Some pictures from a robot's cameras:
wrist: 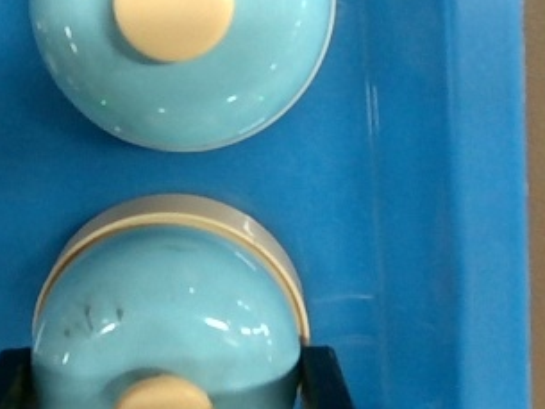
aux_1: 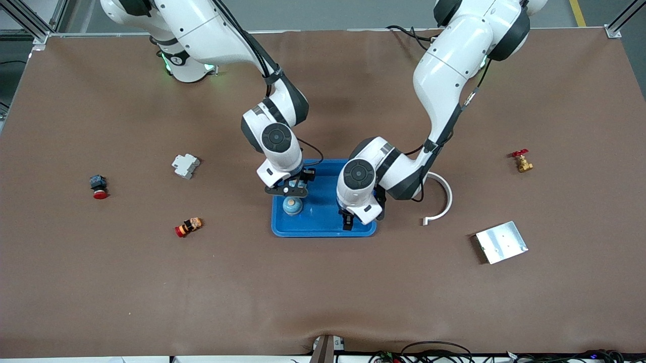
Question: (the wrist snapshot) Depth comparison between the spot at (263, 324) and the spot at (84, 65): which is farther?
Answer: The spot at (263, 324)

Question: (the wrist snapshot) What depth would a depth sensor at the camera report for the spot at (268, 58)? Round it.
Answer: 12 cm

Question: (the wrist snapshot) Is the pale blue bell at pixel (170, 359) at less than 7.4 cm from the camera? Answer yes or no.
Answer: No

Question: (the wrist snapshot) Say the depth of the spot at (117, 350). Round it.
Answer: 14 cm

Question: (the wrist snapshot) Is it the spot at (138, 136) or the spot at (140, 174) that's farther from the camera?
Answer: The spot at (140, 174)

